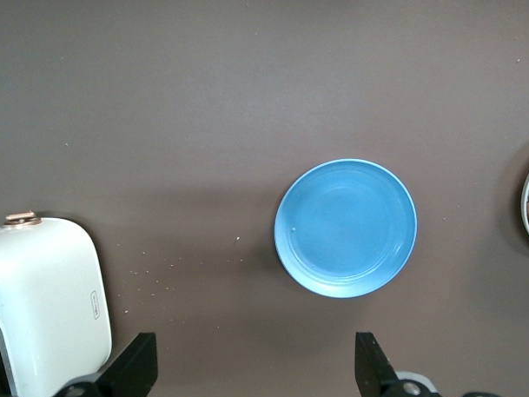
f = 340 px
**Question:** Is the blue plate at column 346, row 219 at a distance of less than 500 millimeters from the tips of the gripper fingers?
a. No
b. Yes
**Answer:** b

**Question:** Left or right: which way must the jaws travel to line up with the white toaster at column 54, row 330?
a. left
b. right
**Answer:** a

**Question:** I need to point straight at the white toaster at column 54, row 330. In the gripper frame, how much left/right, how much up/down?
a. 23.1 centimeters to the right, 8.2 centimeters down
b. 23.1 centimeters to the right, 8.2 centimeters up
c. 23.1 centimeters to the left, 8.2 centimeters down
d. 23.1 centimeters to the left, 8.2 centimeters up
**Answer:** c

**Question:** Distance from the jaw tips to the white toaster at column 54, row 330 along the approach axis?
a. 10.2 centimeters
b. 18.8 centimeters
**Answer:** b

